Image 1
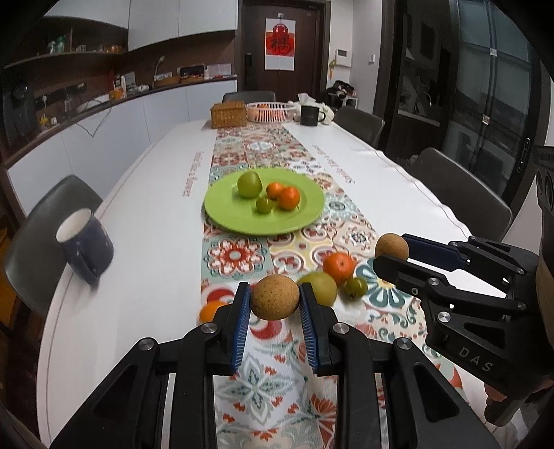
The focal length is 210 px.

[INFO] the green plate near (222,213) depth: 13.8 inches
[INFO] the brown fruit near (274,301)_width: 1.0 inches
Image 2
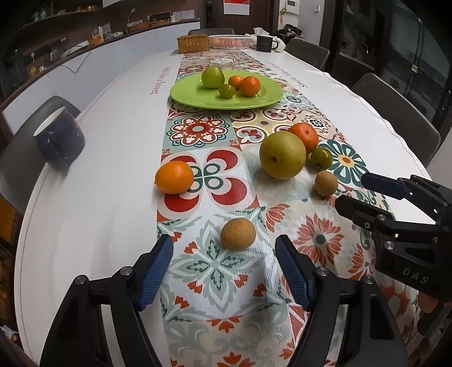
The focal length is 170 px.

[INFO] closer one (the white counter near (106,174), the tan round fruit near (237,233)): The tan round fruit
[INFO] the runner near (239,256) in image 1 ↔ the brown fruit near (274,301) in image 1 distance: 7.9 inches
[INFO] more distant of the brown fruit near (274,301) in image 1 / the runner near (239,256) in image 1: The runner
